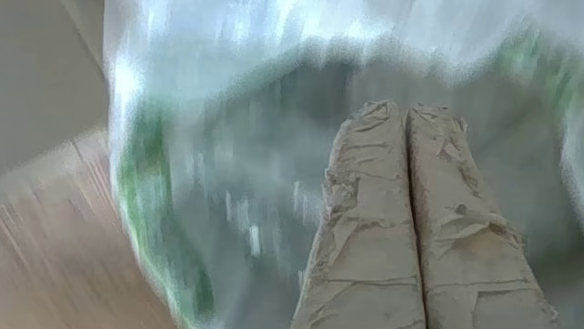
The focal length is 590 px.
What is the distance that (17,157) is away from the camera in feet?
1.795

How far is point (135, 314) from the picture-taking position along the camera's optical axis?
809mm

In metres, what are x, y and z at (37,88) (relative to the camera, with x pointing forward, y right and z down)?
(0.579, -0.238, -0.071)

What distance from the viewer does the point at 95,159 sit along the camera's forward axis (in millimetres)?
703

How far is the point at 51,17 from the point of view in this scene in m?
0.610

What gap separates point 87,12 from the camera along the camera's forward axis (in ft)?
2.018

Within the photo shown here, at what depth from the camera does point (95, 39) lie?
0.622m

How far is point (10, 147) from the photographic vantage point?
0.545m

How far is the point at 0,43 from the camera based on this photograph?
0.562 meters

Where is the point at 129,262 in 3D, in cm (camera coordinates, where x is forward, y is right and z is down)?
(76.2, -20.2, 12.2)

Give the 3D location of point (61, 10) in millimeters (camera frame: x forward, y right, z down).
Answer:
(621, -233, -157)

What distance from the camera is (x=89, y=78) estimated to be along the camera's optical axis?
0.626m
